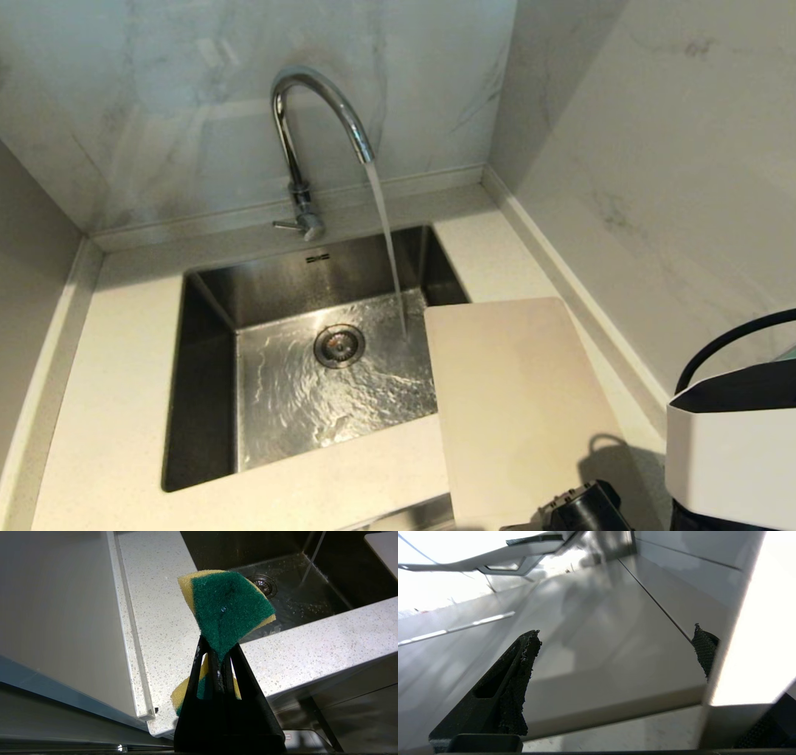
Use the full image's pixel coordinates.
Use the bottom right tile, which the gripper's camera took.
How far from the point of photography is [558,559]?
73.1cm

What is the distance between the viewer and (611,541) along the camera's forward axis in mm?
714

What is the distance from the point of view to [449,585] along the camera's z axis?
0.769 m

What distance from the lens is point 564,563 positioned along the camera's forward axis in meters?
0.738

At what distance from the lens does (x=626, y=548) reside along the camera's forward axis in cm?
72.7

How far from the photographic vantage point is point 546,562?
731 mm

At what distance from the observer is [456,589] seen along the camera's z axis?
2.548 ft

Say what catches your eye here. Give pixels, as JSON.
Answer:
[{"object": "pale slab", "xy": [756, 639]}]

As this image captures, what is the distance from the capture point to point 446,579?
75.7cm
